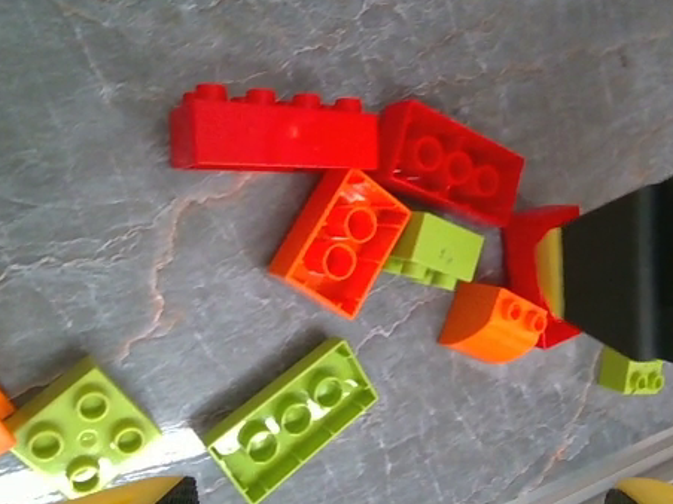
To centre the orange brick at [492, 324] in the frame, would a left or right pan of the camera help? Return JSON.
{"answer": "right"}

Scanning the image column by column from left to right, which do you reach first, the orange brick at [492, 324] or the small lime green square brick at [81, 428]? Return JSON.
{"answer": "the small lime green square brick"}

